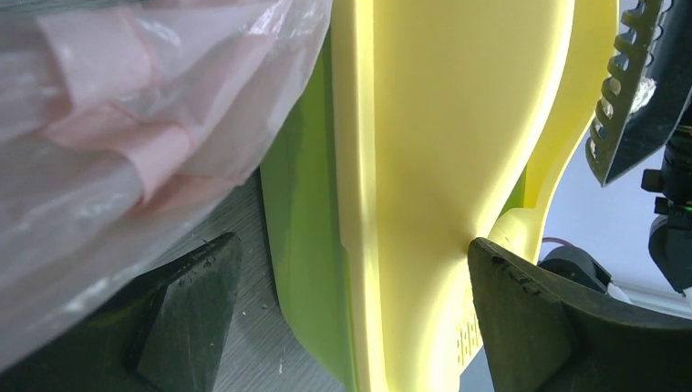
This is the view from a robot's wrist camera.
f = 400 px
Question: Tell me which of point (682, 272) and point (74, 362) is more distant from the lens. Use a full sentence.
Answer: Depth comparison of point (682, 272) and point (74, 362): the farther is point (682, 272).

Question: Tell me which of point (653, 147) and point (373, 240) is more distant from the lens. Use a full sentence.
Answer: Depth comparison of point (653, 147) and point (373, 240): the farther is point (653, 147).

Question: Tell me which of point (113, 5) and point (285, 281) is more distant from the lens. Use a full sentence.
Answer: Depth comparison of point (113, 5) and point (285, 281): the farther is point (285, 281).

Question: Please report the distance between the lens and point (504, 345). Use a full sentence.
Answer: The depth of point (504, 345) is 110 millimetres.

Question: What is the true 3D distance from point (113, 5) to point (285, 281)? Use a full sentence.
Answer: In the real scene, point (113, 5) and point (285, 281) are separated by 150 millimetres, point to point.

